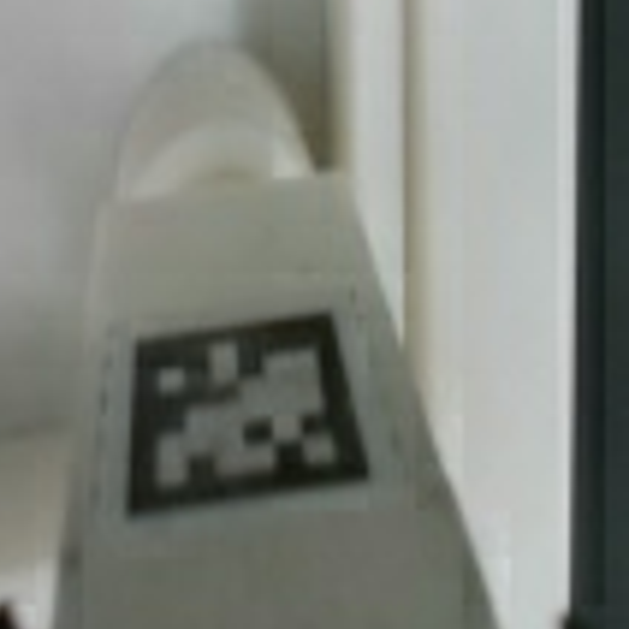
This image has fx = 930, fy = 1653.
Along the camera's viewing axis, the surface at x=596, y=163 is 16.4 centimeters out.
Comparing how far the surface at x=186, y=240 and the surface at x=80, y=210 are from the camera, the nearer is the surface at x=186, y=240.
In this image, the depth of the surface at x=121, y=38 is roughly 14.6 centimeters.
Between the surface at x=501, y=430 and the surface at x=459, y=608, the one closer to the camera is the surface at x=459, y=608.
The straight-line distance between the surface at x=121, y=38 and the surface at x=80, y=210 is 1.8 centimeters.
